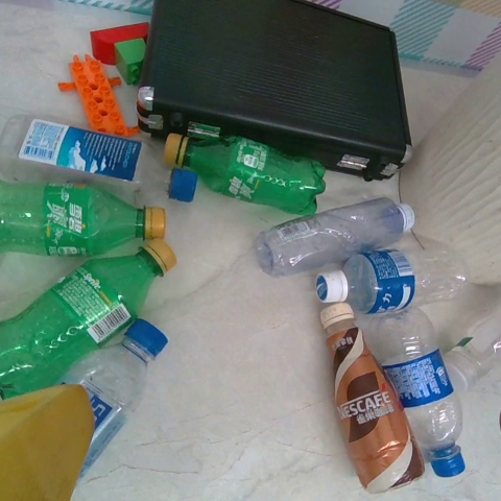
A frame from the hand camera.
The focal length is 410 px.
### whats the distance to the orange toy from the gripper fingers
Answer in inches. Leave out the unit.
16.7

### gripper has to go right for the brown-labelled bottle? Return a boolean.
true

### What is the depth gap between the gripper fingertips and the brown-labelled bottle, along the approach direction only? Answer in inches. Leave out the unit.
7.4

